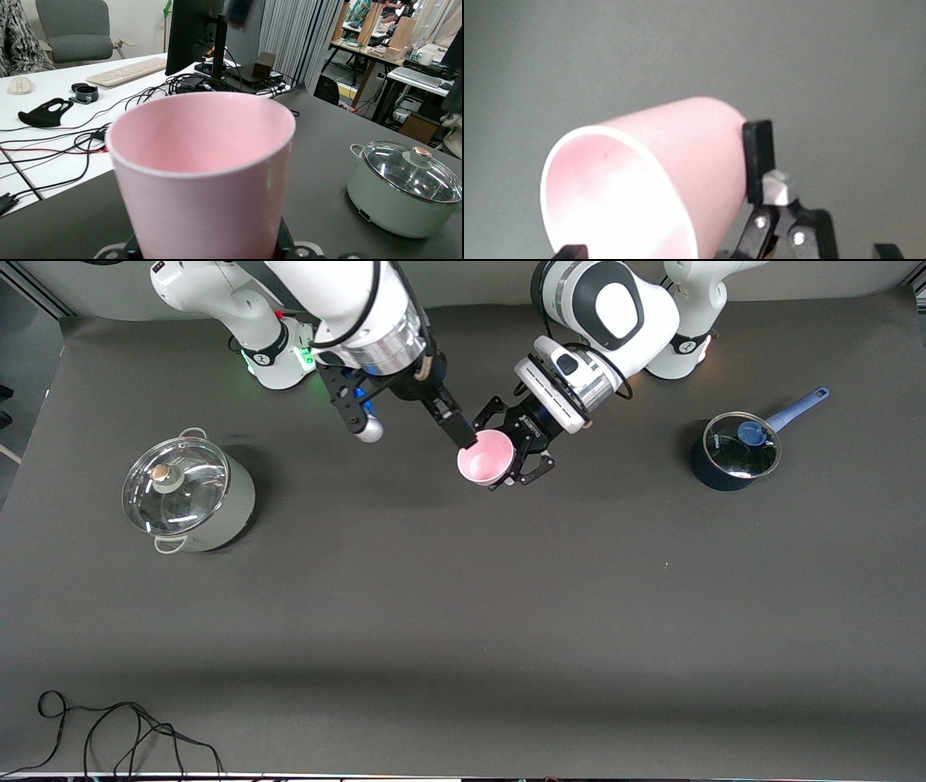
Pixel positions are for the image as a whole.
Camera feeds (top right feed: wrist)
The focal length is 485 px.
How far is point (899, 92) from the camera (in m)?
0.605
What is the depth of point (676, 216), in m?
0.220
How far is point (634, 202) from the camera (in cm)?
21.8
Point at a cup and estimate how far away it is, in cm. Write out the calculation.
Position in the image: (644, 203)
Opposite edges: (542, 215), (740, 207)
Size in pixels = √((740 - 542)² + (215 - 207)²) = 198 px
Actual size ≈ 8.1 cm
Depth = focal length · actual size / size in pixels = 485 · 8.1 / 198 = 19.8 cm
